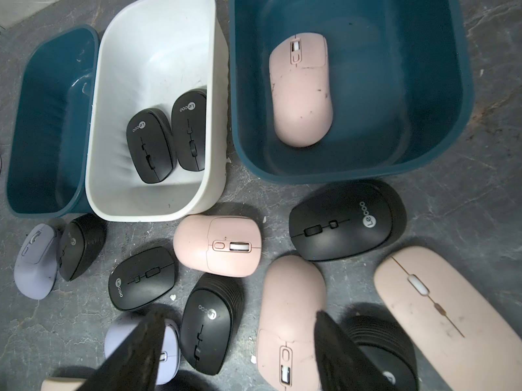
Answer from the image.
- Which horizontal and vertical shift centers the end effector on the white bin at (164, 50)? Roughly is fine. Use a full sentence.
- To center the white bin on the tool axis, the gripper moves 11 cm to the left and 12 cm up.
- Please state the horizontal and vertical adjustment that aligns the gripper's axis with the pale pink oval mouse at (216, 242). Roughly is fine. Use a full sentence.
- To line the gripper up with the pale pink oval mouse at (216, 242) in its own frame, it should move 3 cm to the left and 5 cm down.
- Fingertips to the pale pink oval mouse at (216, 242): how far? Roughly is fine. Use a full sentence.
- Right now, the pale pink oval mouse at (216, 242) is 13 cm from the gripper tips.
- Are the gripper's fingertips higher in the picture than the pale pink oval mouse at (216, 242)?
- No.
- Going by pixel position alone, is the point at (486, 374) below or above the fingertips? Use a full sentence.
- In the picture, the point at (486, 374) is below the fingertips.
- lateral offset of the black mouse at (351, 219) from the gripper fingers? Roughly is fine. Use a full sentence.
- The left/right displacement of the black mouse at (351, 219) relative to the tool tip is 9 cm to the right.
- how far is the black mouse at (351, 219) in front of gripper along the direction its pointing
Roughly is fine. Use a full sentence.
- The forward offset of the black mouse at (351, 219) from the gripper's fingertips along the tool axis is 10 cm.
